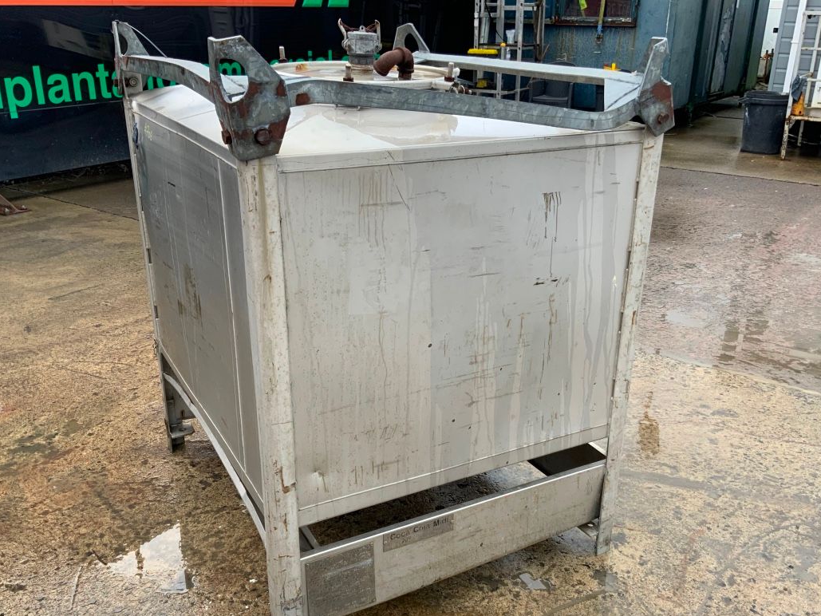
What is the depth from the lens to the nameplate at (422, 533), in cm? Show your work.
Edges: (382, 543), (454, 520)
Real size across the line of sight ≈ 18.6 cm
Size in the image = √((454 − 382)² + (543 − 520)²) = 76 px
Focal length ≈ 800 px
Distance from the camera = focal length × real size ÷ size in the image = 800 × 18.6 ÷ 76 = 195.8 cm
